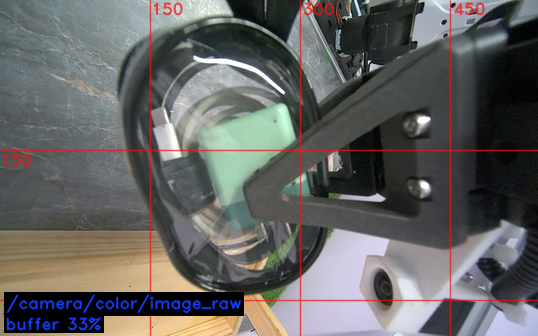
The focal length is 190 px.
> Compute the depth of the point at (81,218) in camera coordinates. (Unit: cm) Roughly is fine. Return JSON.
{"value_cm": 24}
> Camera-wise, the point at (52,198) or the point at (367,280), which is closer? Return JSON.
{"value": "point at (367,280)"}
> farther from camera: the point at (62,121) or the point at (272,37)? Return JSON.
{"value": "point at (62,121)"}
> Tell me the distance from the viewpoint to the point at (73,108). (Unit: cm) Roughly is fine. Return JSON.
{"value_cm": 21}
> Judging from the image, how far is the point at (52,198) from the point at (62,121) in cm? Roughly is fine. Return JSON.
{"value_cm": 9}
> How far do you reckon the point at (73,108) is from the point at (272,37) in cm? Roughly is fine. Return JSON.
{"value_cm": 26}
